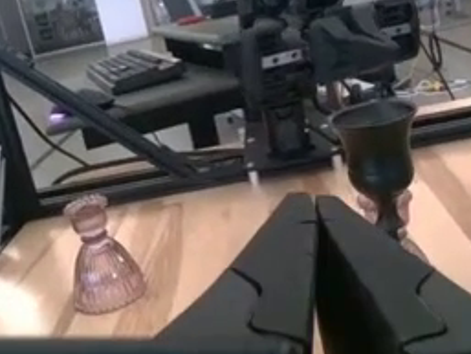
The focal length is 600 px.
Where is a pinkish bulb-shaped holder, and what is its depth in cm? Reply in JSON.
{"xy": [107, 272], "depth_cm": 52.7}
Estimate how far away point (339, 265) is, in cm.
8.3
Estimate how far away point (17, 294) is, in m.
0.584
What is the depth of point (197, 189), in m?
0.770
